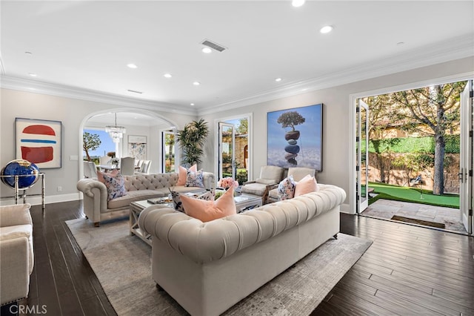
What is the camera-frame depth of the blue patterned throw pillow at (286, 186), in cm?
319.5
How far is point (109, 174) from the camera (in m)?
3.883
